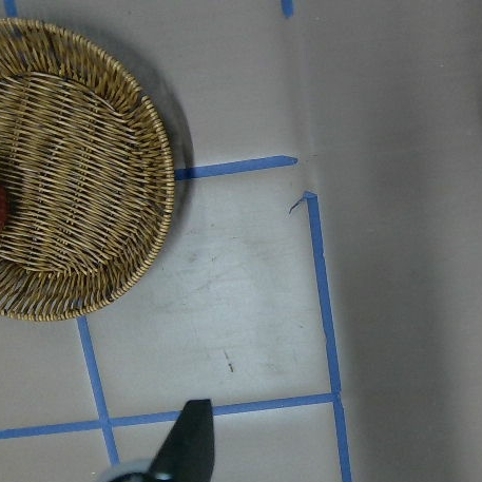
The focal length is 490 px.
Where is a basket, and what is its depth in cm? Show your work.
Location: (69, 132)
Edge pixels: (72, 33), (72, 316)
Span in the image = 316 - 33 = 283 px
Physical span ~ 23.5 cm
Distance = focal length * physical span / span in the image = 490 * 23.5 / 283 = 40.7 cm
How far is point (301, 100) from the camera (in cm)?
43.0
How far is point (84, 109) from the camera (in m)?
0.43
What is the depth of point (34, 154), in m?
0.43
